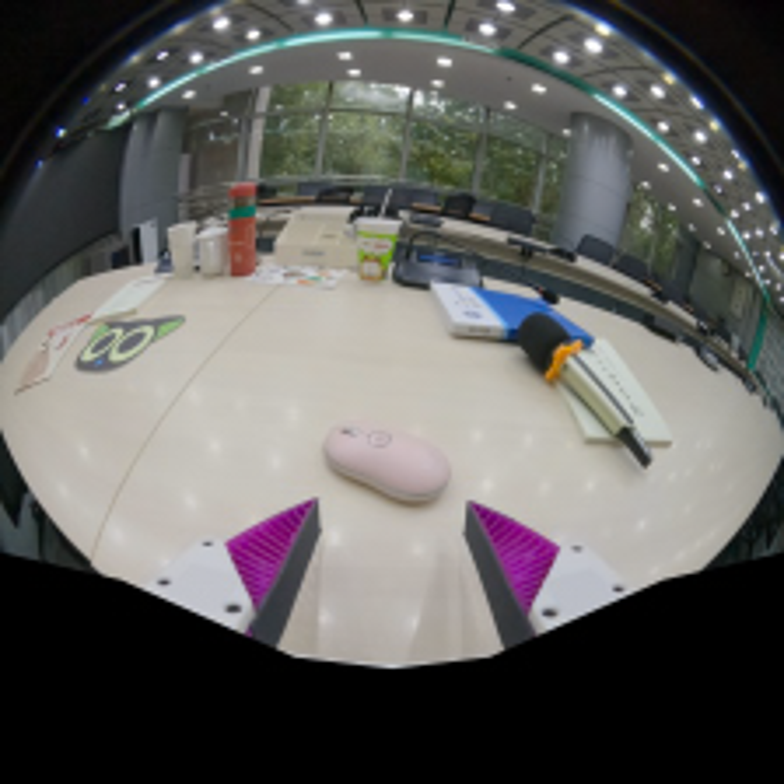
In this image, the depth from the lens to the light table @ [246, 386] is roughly 31.5 centimeters.
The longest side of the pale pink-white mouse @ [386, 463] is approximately 10.4 centimeters.
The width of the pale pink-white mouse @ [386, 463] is 5.1 centimeters.
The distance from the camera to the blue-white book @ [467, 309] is 49.7 centimeters.
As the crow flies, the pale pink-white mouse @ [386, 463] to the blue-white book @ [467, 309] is 35.5 centimeters.
